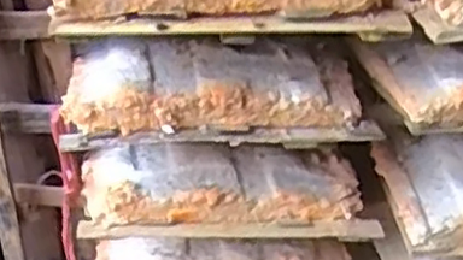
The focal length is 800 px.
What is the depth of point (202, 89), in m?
0.584
